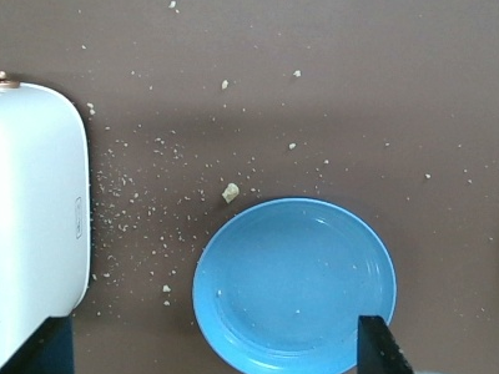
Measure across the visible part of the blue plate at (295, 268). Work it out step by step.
Physical size ≈ 19.7 cm
Edges: (232, 365), (352, 215)
Size in the image = √((352 - 232)² + (365 - 215)²) = 192 px
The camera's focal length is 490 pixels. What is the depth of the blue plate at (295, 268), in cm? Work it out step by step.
Depth = focal length · physical size / size in the image = 490 · 19.7 / 192 = 50.3 cm
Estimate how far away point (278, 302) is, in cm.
49.3
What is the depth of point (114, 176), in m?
0.472
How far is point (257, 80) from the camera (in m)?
0.456
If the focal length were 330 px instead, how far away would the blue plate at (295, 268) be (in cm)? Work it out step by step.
Depth = focal length · physical size / size in the image = 330 · 19.7 / 192 = 33.9 cm
